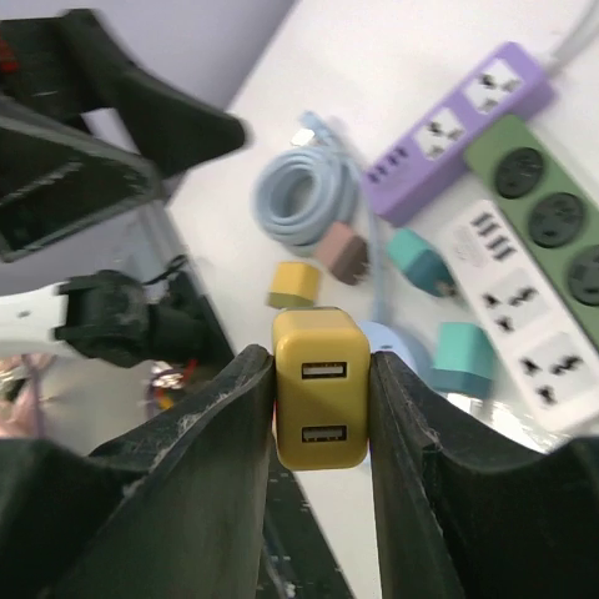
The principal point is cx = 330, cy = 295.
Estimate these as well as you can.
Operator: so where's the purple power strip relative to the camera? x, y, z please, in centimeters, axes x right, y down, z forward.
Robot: 12.8, -15.2, 34.5
